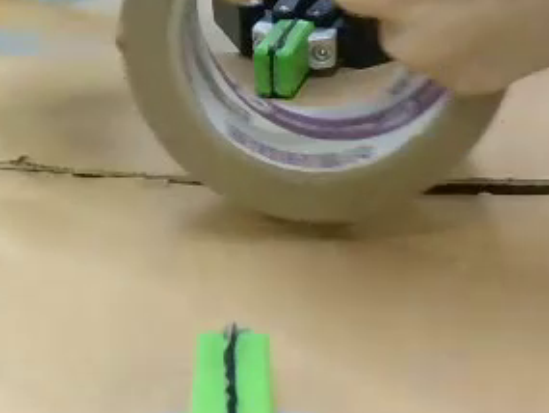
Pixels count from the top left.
Seen from the camera, pixel (137,172) lies at a depth of 0.256 metres.
Pixel (39,359) has a depth from the camera of 0.178 metres.
A straight line from pixel (180,292) to pixel (137,172) would be 0.071 metres long.
Seen from the camera, pixel (135,346) lies at a depth of 0.177 metres.
Pixel (180,292) is at a depth of 0.201 metres.
The estimated depth of pixel (388,317) from the camera is 0.193 metres.
Pixel (264,412) appears at a camera distance of 0.124 metres.
